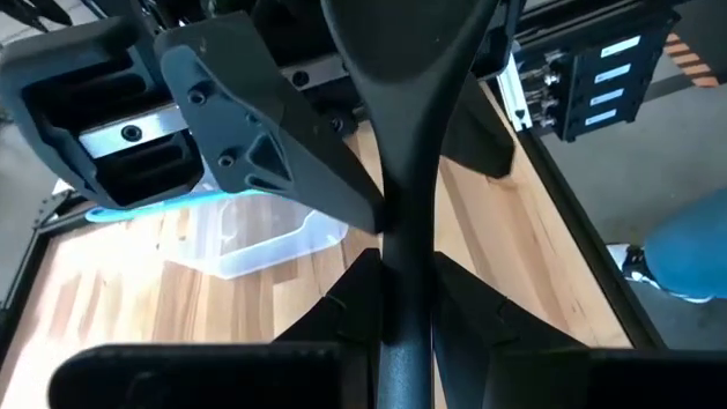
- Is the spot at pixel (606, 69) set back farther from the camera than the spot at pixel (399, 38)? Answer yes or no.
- Yes
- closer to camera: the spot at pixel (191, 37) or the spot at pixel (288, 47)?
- The spot at pixel (191, 37)
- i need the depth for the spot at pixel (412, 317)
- About 9.1 cm
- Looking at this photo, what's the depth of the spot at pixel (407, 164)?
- About 9.0 cm
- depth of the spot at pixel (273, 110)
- About 10.7 cm
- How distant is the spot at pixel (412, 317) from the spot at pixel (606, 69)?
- About 56.5 cm
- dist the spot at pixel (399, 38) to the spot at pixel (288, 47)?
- About 7.5 cm
